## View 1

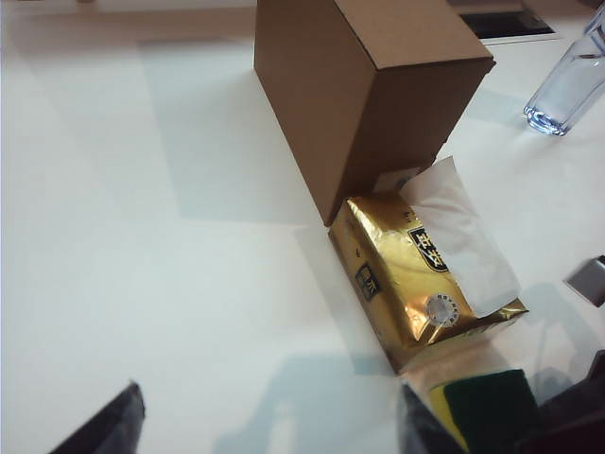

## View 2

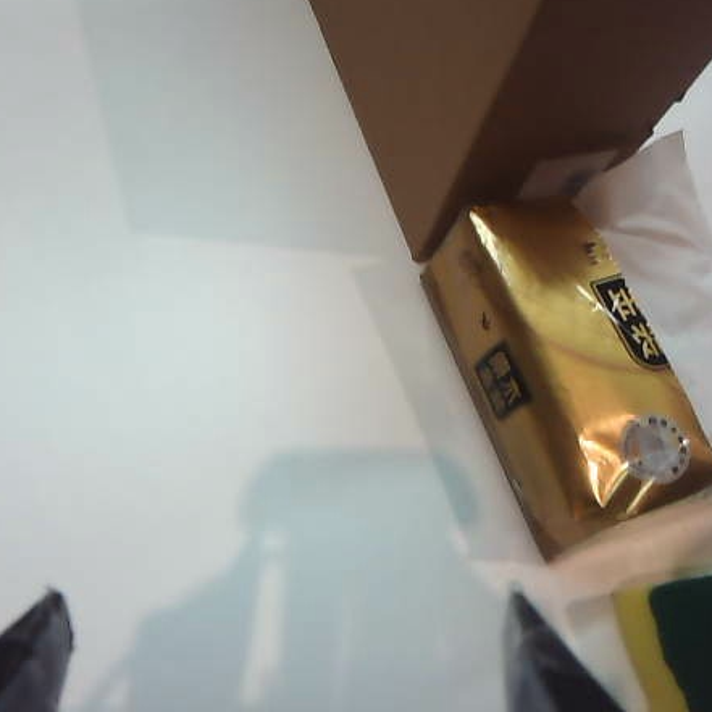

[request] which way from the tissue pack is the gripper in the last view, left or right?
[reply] left
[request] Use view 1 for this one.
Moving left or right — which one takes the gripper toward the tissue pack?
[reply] right
